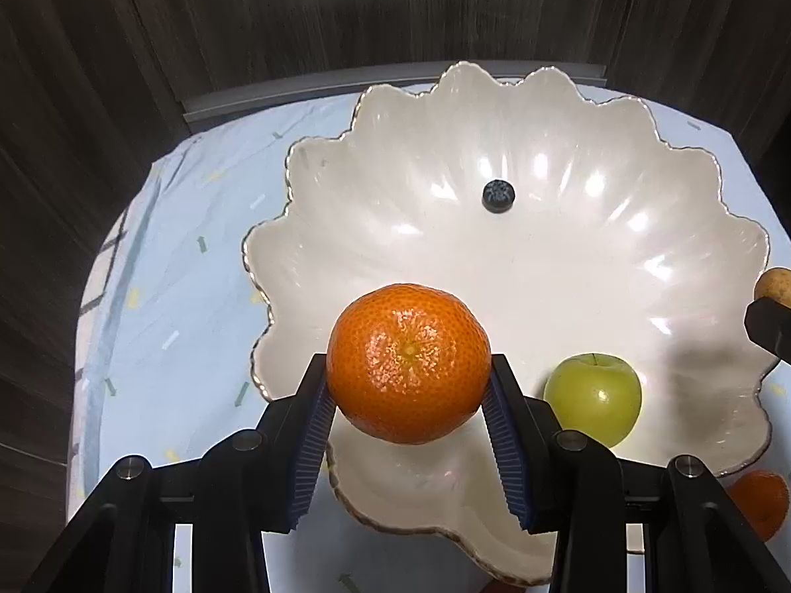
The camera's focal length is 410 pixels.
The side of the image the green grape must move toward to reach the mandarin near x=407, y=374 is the left.
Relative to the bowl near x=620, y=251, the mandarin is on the left in the image.
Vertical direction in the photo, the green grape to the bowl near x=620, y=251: up.
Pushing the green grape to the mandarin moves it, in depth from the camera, closer
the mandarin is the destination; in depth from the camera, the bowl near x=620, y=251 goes closer
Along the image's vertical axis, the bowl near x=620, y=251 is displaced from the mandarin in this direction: up.
